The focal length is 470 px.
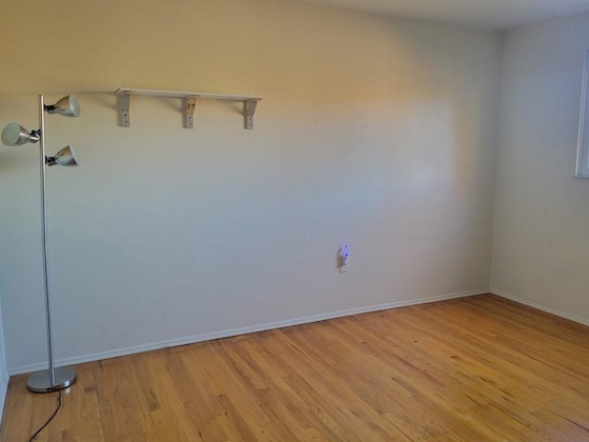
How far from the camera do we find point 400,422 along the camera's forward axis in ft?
7.63

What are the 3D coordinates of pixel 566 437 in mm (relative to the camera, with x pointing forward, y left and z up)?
(2184, -1278, -1016)

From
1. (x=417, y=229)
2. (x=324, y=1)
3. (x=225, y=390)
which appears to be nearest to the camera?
(x=225, y=390)

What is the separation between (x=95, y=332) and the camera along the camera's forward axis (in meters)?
3.05

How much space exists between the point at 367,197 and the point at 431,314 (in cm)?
111

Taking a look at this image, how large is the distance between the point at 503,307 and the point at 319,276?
166 cm

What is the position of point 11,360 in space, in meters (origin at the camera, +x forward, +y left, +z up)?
(2.84, 1.67, -0.82)

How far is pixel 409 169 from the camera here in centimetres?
393

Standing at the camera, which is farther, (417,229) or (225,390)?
(417,229)

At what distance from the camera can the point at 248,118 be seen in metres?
3.30

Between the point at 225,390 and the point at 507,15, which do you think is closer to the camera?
the point at 225,390

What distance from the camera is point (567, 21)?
3.60m

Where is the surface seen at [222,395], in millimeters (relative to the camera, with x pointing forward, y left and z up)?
(2604, 394, -955)

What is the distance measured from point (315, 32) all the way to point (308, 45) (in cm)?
11

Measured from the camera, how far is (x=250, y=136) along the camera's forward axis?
131 inches

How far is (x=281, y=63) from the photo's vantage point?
3.36 meters

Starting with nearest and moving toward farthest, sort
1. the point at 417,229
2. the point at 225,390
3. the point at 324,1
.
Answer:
the point at 225,390
the point at 324,1
the point at 417,229

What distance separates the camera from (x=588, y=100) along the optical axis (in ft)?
11.5

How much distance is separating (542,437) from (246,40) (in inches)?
114

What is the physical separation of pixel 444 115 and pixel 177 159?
2280mm

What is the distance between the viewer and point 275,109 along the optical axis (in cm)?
338

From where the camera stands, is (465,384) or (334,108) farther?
(334,108)

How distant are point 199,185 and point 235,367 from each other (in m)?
1.21
